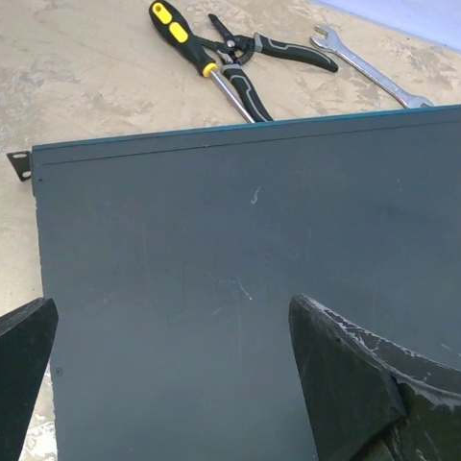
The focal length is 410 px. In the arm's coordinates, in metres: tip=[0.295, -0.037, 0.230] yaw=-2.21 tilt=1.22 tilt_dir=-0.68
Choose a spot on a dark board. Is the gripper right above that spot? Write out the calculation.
Dark board: at (348, 210)
Where the gripper would land: (151, 354)
Error right in the picture ≈ 0.172 m
Error up in the picture ≈ 0.128 m
Picture right, in the arm's axes = (cos(yaw), sin(yaw)) = (cos(-2.21), sin(-2.21)) = (-0.597, -0.803)
Picture up, in the arm's axes = (-sin(yaw), cos(yaw)) = (0.803, -0.597)
Move = error right · picture right + error up · picture up = 0.172 · (-0.597, -0.803) + 0.128 · (0.803, -0.597) = (0.000, -0.215) m
Target = tip + move = (0.295, -0.037) + (0.000, -0.215) = (0.295, -0.252) m
Length of the move = √(0.000² + (-0.215)²) = 0.215 m
Lined up (within 0.02 m)? 0.215 ≥ 0.02, so no
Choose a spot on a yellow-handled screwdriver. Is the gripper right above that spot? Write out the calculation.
Yellow-handled screwdriver: at (169, 23)
Where the gripper would land: (151, 354)
Error right in the picture ≈ 0.004 m
Error up in the picture ≈ 0.342 m
Picture right, in the arm's axes = (cos(yaw), sin(yaw)) = (cos(-2.21), sin(-2.21)) = (-0.597, -0.803)
Picture up, in the arm's axes = (-sin(yaw), cos(yaw)) = (0.803, -0.597)
Move = error right · picture right + error up · picture up = 0.004 · (-0.597, -0.803) + 0.342 · (0.803, -0.597) = (0.272, -0.207) m
Target = tip + move = (0.295, -0.037) + (0.272, -0.207) = (0.567, -0.244) m
Length of the move = √(0.272² + (-0.207)²) = 0.342 m
Lined up (within 0.02 m)? 0.342 ≥ 0.02, so no
